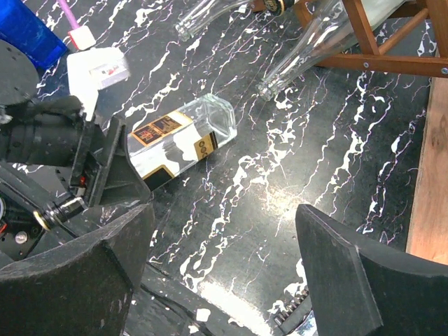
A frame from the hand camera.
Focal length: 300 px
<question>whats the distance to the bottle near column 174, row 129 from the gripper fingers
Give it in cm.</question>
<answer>About 26.8 cm</answer>
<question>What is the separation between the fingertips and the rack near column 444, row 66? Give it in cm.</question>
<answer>About 30.1 cm</answer>
